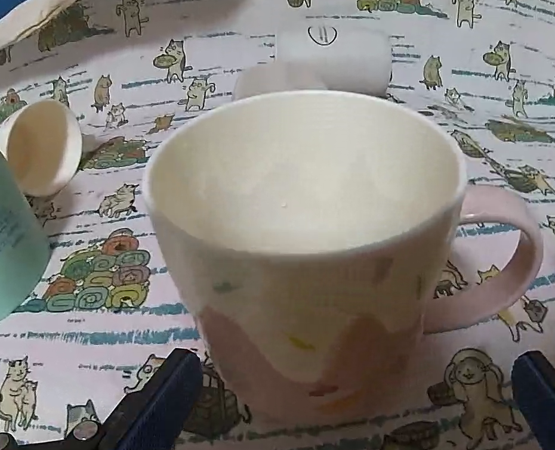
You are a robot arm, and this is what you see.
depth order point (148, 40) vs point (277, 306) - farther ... point (148, 40)
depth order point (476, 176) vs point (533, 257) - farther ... point (476, 176)
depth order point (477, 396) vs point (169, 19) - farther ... point (169, 19)
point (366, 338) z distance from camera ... 3.0 inches
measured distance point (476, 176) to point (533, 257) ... 6.1 inches
